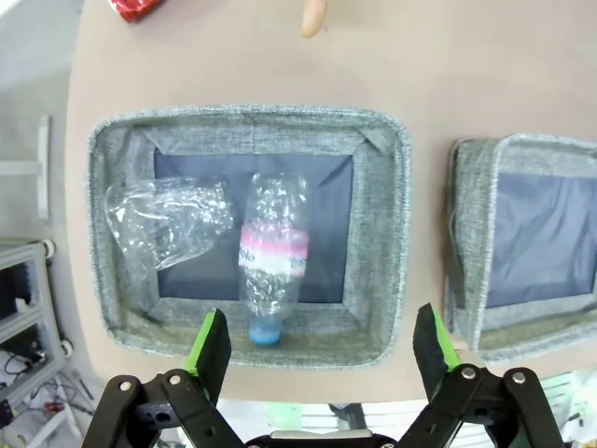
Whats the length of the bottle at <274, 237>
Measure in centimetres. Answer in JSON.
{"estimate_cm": 17.0}
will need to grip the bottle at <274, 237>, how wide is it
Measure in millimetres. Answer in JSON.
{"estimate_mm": 63}
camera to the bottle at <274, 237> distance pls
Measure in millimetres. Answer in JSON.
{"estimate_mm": 300}
